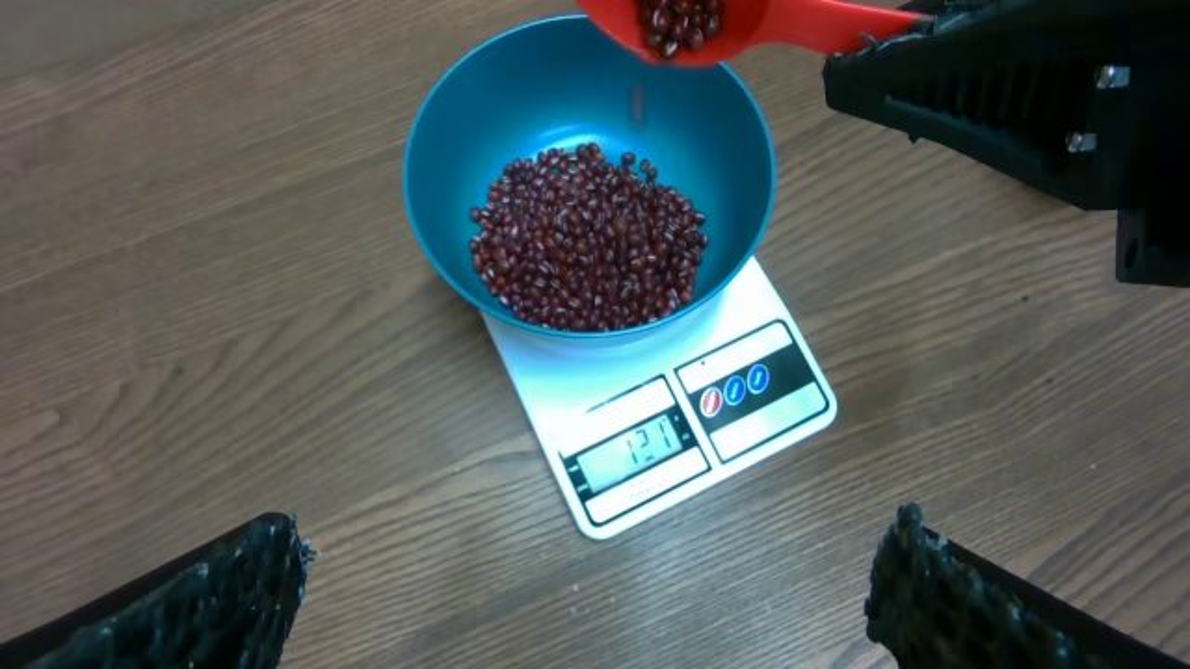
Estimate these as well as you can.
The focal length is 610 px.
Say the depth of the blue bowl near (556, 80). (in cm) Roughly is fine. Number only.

32

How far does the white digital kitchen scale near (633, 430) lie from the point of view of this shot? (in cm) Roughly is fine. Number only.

32

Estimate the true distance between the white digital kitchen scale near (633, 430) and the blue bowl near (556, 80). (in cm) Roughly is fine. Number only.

19

